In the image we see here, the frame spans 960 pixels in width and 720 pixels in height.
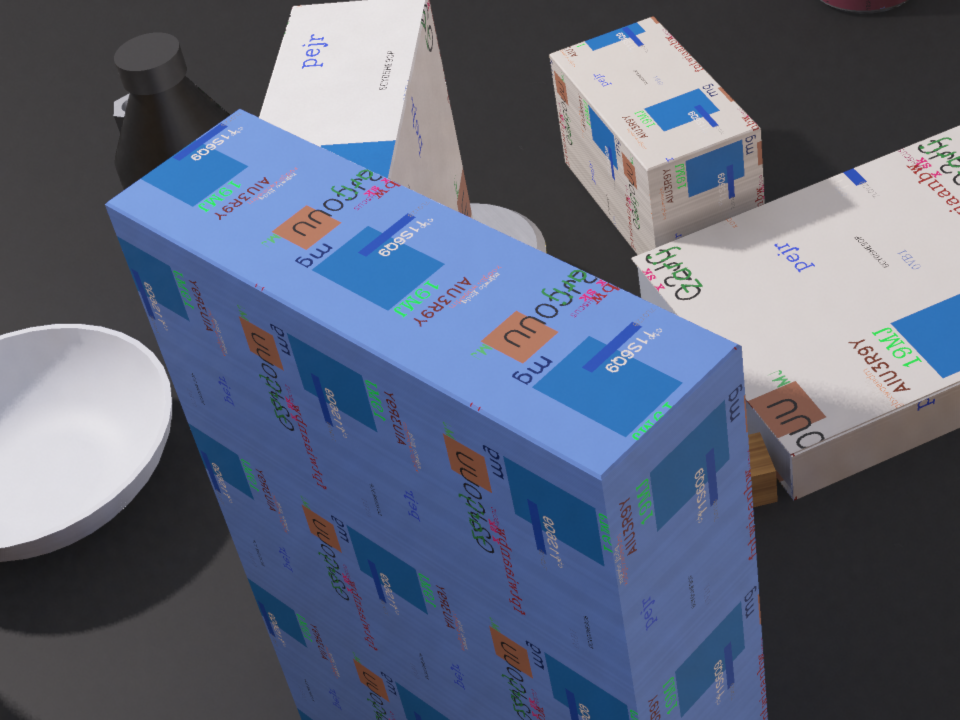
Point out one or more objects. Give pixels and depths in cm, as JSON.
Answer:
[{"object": "box", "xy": [654, 135], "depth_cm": 86.4}]

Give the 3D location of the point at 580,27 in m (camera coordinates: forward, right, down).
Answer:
(1.072, 0.061, -0.202)

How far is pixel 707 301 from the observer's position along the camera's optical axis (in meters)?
0.837

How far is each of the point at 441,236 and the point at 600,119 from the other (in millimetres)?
398

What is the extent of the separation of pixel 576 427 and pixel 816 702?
1.008 ft

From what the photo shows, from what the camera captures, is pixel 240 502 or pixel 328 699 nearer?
pixel 240 502

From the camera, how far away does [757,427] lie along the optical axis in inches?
31.26

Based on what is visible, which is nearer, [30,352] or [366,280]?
[366,280]

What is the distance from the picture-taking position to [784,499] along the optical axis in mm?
781

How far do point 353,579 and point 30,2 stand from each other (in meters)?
0.733

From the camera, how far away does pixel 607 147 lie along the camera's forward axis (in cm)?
89.2

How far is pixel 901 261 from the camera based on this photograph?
837mm

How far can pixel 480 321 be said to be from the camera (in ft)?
1.560

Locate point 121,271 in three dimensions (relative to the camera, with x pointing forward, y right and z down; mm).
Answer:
(969, -196, -48)

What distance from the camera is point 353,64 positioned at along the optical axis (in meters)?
0.695

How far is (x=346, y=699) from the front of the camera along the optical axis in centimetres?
67.0

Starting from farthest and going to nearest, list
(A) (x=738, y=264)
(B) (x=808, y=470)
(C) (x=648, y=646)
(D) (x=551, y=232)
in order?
(D) (x=551, y=232)
(A) (x=738, y=264)
(B) (x=808, y=470)
(C) (x=648, y=646)

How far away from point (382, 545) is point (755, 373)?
296 mm
